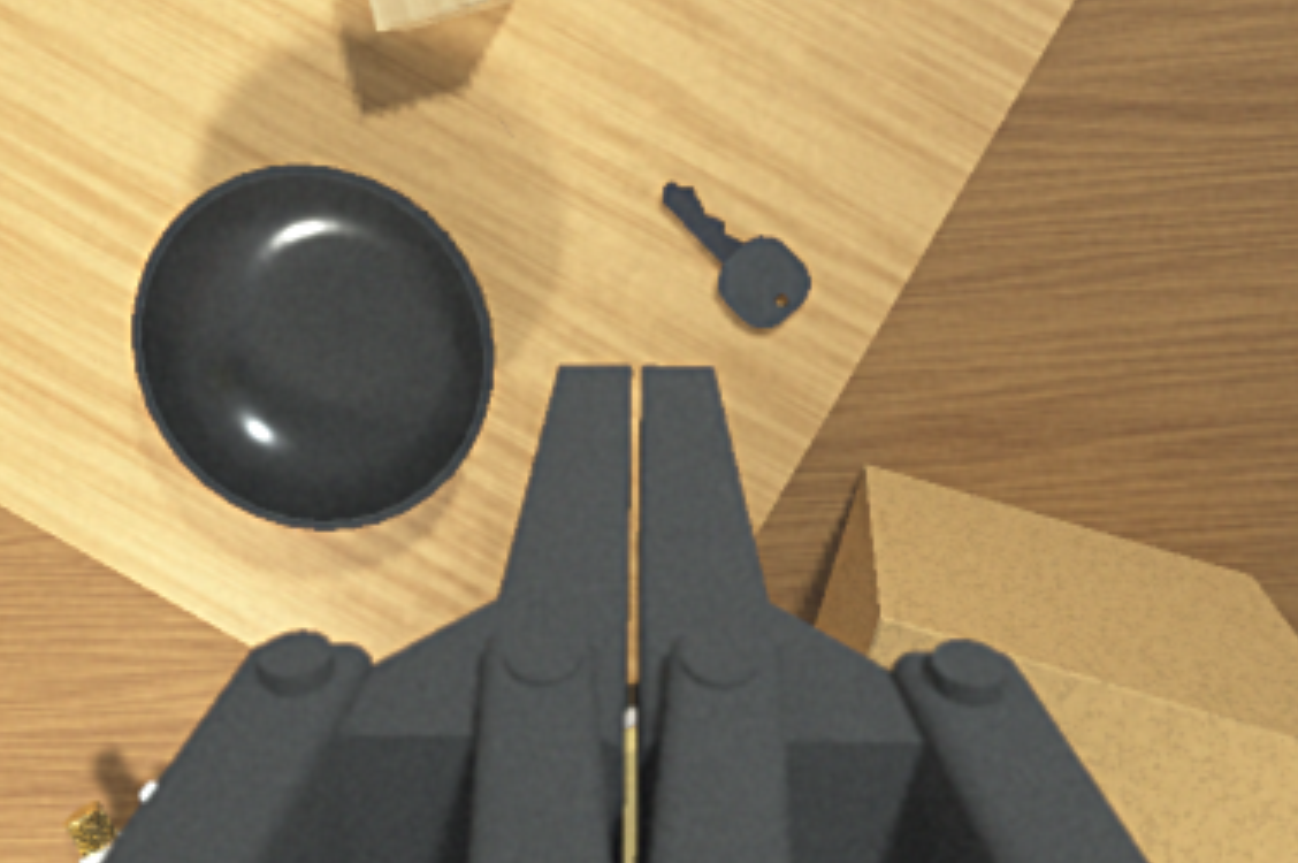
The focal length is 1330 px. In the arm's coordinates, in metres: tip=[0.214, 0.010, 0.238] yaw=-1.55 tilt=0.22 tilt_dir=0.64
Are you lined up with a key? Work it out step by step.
Key: pixel (743, 264)
Spot straight below the gripper: (751, 176)
Error right in the picture ~ 0.000 m
Error up in the picture ~ -0.023 m
Picture right, in the arm's axes = (cos(yaw), sin(yaw)) = (cos(-1.55), sin(-1.55)) = (0.021, -1.000)
Picture up, in the arm's axes = (-sin(yaw), cos(yaw)) = (1.000, 0.021)
Move = error right * picture right + error up * picture up = 0.000 * (0.021, -1.000) + (-0.023) * (1.000, 0.021) = (-0.023, 0.000) m
Goal = tip + move = (0.214, 0.010) + (-0.023, 0.000) = (0.191, 0.010) m
Distance to move = sqrt((-0.023)**2 + 0.000**2) = 0.023 m
Lined up (within 0.02 m)? 0.023 >= 0.02, so no
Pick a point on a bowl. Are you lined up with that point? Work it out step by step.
Bowl: pixel (312, 346)
Spot straight below the gripper: (751, 176)
Error right in the picture ~ -0.122 m
Error up in the picture ~ -0.051 m
Picture right, in the arm's axes = (cos(yaw), sin(yaw)) = (cos(-1.55), sin(-1.55)) = (0.021, -1.000)
Picture up, in the arm's axes = (-sin(yaw), cos(yaw)) = (1.000, 0.021)
Move = error right * picture right + error up * picture up = -0.122 * (0.021, -1.000) + (-0.051) * (1.000, 0.021) = (-0.054, 0.121) m
Goal = tip + move = (0.214, 0.010) + (-0.054, 0.121) = (0.160, 0.131) m
Distance to move = sqrt((-0.054)**2 + 0.121**2) = 0.133 m
Lined up (within 0.02 m)? 0.133 >= 0.02, so no
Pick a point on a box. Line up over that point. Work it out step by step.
Box: pixel (1134, 685)
Spot straight below the gripper: (751, 176)
Error right in the picture ~ 0.087 m
Error up in the picture ~ -0.091 m
Picture right, in the arm's axes = (cos(yaw), sin(yaw)) = (cos(-1.55), sin(-1.55)) = (0.021, -1.000)
Picture up, in the arm's axes = (-sin(yaw), cos(yaw)) = (1.000, 0.021)
Move = error right * picture right + error up * picture up = 0.087 * (0.021, -1.000) + (-0.091) * (1.000, 0.021) = (-0.089, -0.089) m
Goal = tip + move = (0.214, 0.010) + (-0.089, -0.089) = (0.125, -0.079) m
Distance to move = sqrt((-0.089)**2 + (-0.089)**2) = 0.126 m
Lined up to begin with (within 0.02 m)? 0.126 >= 0.02, so no
